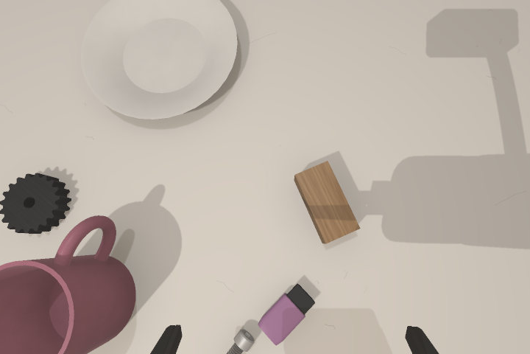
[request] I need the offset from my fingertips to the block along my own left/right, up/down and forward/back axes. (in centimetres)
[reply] 3.2 right, 0.6 up, 12.1 forward
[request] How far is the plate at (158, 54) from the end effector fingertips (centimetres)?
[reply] 29.2
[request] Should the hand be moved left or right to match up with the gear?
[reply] left
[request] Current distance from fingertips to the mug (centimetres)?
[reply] 23.9
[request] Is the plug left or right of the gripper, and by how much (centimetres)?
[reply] 0.2 left
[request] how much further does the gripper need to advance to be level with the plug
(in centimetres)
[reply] 8.2
